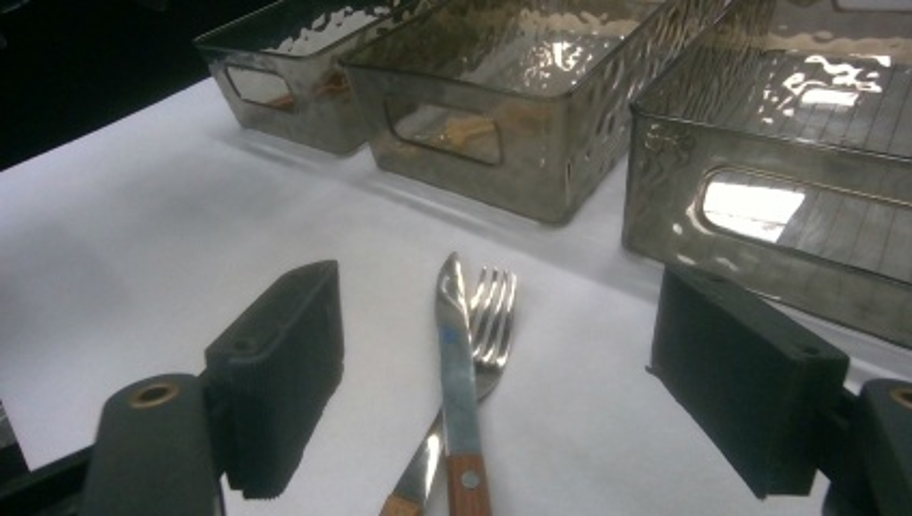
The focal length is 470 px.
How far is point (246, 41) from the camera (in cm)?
40.2
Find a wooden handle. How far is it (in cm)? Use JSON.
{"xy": [467, 478], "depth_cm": 15.9}
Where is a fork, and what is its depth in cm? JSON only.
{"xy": [495, 293], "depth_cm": 22.7}
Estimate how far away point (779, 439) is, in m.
0.067
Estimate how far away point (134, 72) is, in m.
0.563
